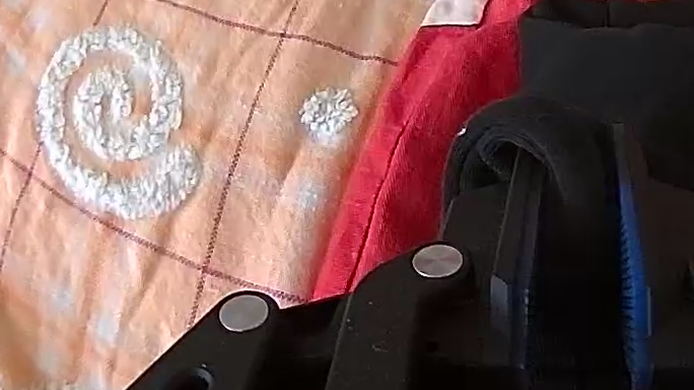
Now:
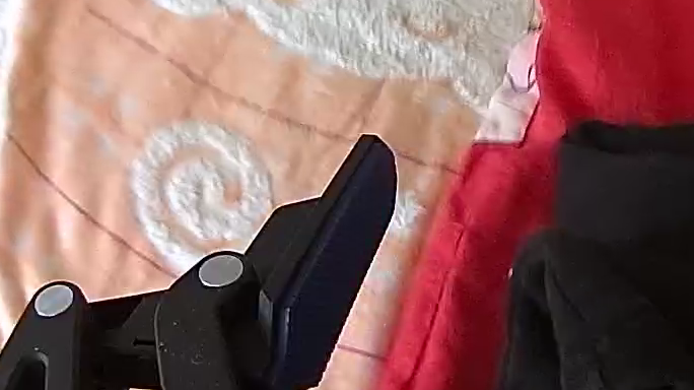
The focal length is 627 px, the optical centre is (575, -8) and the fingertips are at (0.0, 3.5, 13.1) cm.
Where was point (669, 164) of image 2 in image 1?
[657, 36]
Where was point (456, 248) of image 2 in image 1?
[391, 156]
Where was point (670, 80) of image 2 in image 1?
out of view
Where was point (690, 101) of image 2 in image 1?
out of view
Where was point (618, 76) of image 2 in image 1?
out of view
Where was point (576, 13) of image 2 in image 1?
out of view
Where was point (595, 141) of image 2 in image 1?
[565, 15]
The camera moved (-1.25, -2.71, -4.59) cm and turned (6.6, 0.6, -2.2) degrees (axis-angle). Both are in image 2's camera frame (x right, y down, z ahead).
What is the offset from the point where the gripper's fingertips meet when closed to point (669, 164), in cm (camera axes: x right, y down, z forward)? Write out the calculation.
Same point in image 1: (657, 36)
Lens distortion: too large to triangulate
Depth ≈ 20.9 cm
Right of the camera ≈ 3.2 cm
Down from the camera ≈ 5.9 cm
Offset = (right, down, depth) - fingertips = (3.2, 5.9, 20.9) - (0.0, 3.5, 13.1) = (3.2, 2.4, 7.8) cm
Is that point where the fingertips would close? no
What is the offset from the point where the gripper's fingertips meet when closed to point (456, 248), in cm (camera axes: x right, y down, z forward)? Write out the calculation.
Same point in image 1: (391, 156)
Lens distortion: noticeable, but triangulation still works here
Corrected for the turn = (391, 156) rotated by (-6.6, -0.6, 2.2) degrees = (369, 229)
Shift in x = 369 - 456 = -87 px
Pixels from centre = 369 - 575 = -206 px
Depth = (focal length * move right - pixels from centre * move ahead) / shift = (627 * (-1.25) - (-206) * (-4.59)) / (-87) = (-783.75 - 945.54) / (-87) = -1729.29 / (-87) = 19.9 cm
Right of the camera ≈ -4.1 cm
Down from the camera ≈ 8.7 cm
Offset = (right, down, depth) - fingertips = (-4.1, 8.7, 19.9) - (0.0, 3.5, 13.1) = (-4.1, 5.2, 6.8) cm
Is that point where the fingertips would close? no
